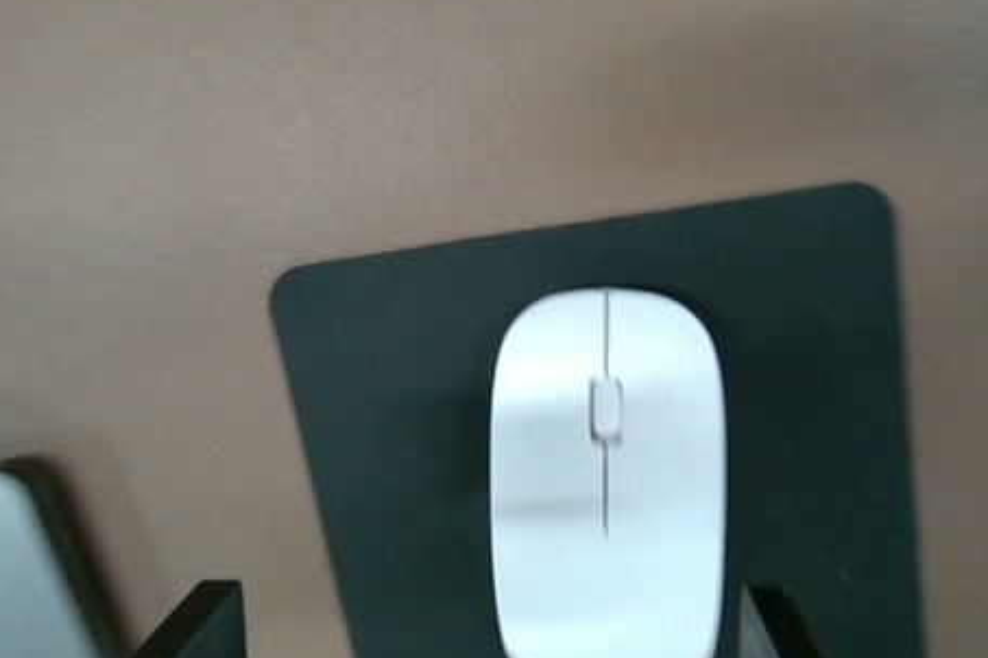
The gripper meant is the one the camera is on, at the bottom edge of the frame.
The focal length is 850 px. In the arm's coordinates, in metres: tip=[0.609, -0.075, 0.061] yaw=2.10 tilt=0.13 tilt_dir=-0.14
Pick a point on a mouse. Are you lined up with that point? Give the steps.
Mouse: pixel (609, 441)
Going straight down, the gripper lands at: (516, 535)
Offset right in the image ~ 0.024 m
Offset up in the image ~ 0.024 m
Image right, in the arm's axes = (cos(yaw), sin(yaw)) = (cos(2.10), sin(2.10)) = (-0.505, 0.863)
Image up, in the arm's axes = (-sin(yaw), cos(yaw)) = (-0.863, -0.505)
Move = offset right * image right + offset up * image up = 0.024 * (-0.505, 0.863) + 0.024 * (-0.863, -0.505) = (-0.033, 0.009) m
Target = tip + move = (0.609, -0.075) + (-0.033, 0.009) = (0.576, -0.066) m
Length of the move = sqrt((-0.033)**2 + 0.009**2) = 0.034 m
Lined up (within 0.02 m)? 0.034 >= 0.02, so no
